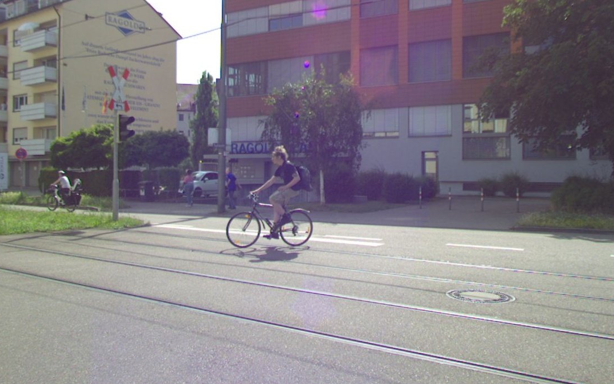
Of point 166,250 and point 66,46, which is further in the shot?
point 66,46

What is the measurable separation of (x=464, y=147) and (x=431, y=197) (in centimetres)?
642

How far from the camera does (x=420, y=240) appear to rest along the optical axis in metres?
13.0

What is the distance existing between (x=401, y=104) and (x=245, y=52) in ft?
44.9

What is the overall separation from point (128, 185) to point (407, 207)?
586 inches

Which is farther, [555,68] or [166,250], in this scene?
[555,68]

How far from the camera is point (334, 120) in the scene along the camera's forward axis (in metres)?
22.3

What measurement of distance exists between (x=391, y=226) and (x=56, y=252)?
1011cm

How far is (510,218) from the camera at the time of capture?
66.4 feet

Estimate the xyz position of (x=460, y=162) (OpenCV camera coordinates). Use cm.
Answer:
(988, -190, 3653)

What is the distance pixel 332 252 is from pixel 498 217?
38.0 feet

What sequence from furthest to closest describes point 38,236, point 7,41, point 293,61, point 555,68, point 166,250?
point 7,41, point 293,61, point 555,68, point 38,236, point 166,250

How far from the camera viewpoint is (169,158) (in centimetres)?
2969

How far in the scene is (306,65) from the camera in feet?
137

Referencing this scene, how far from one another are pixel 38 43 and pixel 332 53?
77.5ft

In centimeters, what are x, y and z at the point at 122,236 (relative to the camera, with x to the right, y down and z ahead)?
(-431, 101, 1286)

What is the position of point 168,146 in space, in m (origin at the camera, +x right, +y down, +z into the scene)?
(-7.36, -2.36, 29.26)

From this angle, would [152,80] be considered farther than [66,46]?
Yes

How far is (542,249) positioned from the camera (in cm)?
1136

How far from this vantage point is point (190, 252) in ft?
33.5

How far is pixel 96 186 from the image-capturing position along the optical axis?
102ft

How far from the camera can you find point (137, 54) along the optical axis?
4937 cm

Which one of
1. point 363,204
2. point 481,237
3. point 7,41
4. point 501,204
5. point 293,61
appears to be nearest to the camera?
point 481,237
